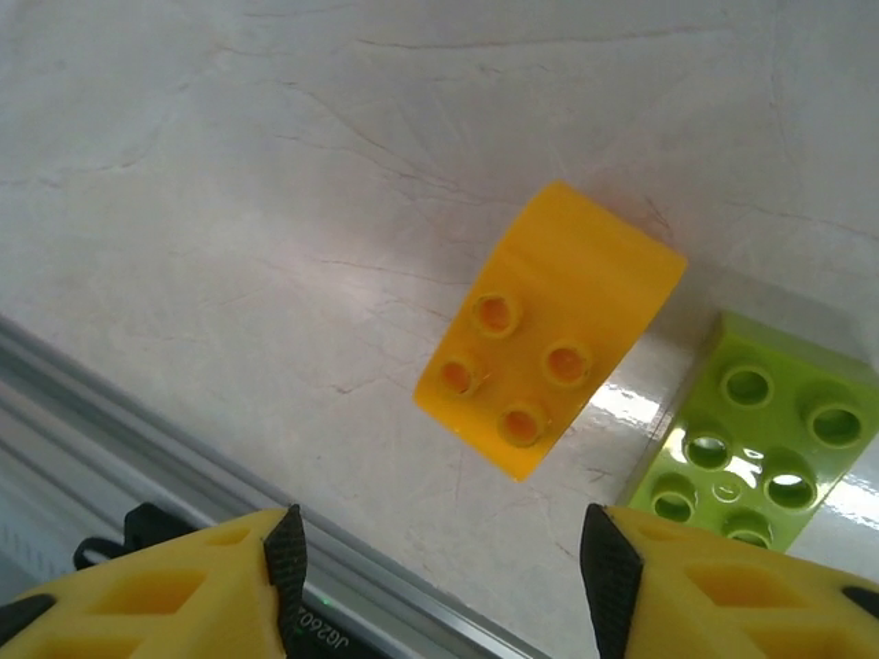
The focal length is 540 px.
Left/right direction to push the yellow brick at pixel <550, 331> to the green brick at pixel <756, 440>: right.
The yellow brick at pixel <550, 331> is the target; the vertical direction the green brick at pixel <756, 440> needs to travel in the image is up.
